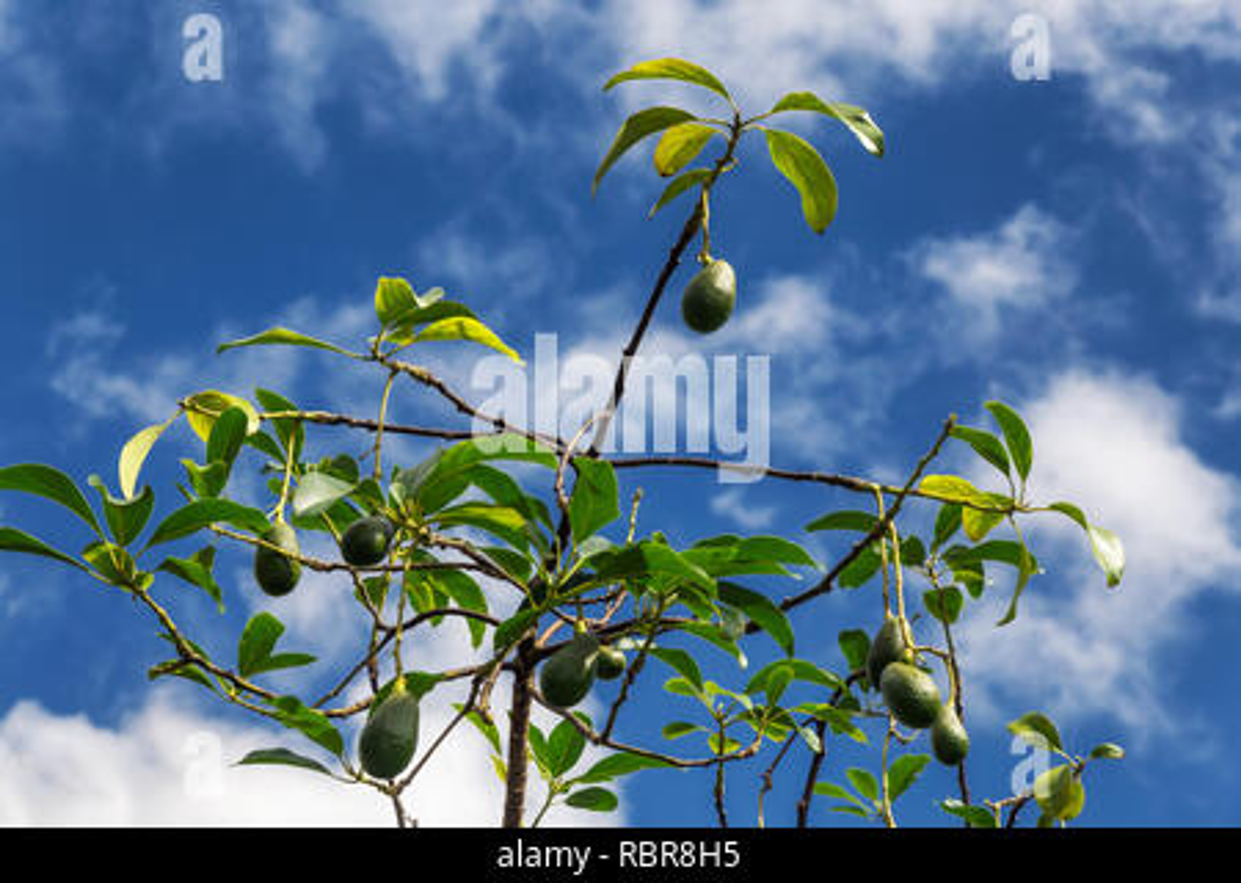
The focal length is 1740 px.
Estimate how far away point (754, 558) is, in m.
1.88
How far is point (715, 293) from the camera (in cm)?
192.8
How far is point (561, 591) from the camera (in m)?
1.87
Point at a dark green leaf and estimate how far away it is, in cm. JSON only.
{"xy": [671, 75], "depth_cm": 193.6}
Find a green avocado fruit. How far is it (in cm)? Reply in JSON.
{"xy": [390, 735], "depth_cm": 169.3}
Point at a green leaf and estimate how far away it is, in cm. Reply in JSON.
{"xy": [282, 340], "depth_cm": 195.5}
